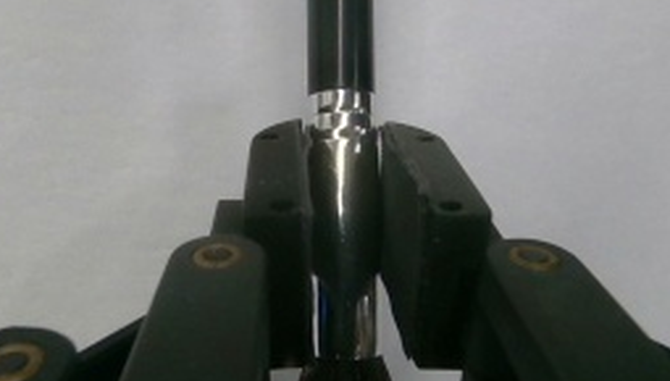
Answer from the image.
lens-to-point at (279, 48) distance = 14.0cm.
lens-to-point at (600, 329) distance = 6.5cm.
distance camera to the black makeup brush at pixel (342, 193) = 9.8cm.
measured distance the point at (74, 300) to the black makeup brush at pixel (342, 193) = 6.8cm.
the point at (279, 48) distance from the point at (374, 282) = 6.8cm.
the point at (292, 14) depth value = 14.2cm.
3D distance between the point at (600, 329) and the point at (38, 237) = 11.3cm.
